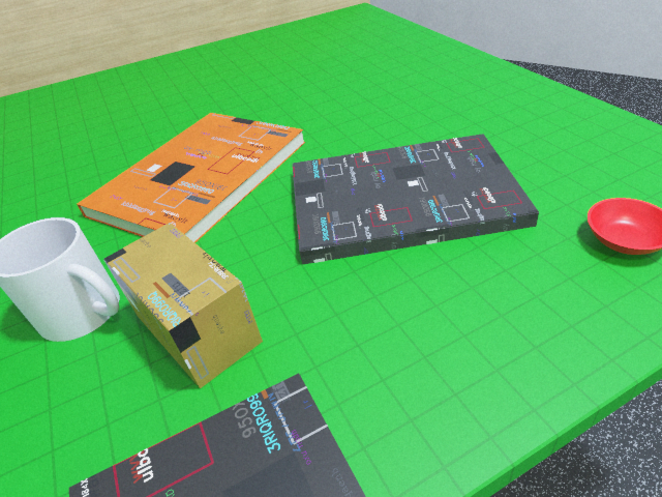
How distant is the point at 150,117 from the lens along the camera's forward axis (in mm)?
817

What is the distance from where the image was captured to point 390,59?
889 mm

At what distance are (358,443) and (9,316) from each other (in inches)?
14.87

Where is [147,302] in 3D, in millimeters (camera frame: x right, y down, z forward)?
(-140, 42, 381)

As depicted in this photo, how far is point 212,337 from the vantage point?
390 mm

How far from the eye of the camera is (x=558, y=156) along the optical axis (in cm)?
59.3

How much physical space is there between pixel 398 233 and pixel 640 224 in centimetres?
24.5

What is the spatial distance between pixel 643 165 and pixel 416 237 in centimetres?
30.4

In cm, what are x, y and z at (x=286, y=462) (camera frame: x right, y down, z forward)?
(-3.0, 14.4, 33.0)

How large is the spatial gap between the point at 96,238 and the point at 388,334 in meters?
0.370

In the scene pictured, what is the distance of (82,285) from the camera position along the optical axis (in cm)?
44.7

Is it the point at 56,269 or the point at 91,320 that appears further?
the point at 91,320

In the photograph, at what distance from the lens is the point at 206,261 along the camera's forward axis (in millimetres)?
408

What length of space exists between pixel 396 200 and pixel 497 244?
118 mm

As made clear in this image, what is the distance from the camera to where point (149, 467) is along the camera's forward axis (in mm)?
341

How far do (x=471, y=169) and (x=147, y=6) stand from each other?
777 millimetres

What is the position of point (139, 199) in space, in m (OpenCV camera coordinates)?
(-0.230, -0.059, 0.597)

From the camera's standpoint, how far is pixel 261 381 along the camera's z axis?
1.328 ft

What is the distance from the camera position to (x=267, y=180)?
0.632 metres

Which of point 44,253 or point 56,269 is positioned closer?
point 56,269
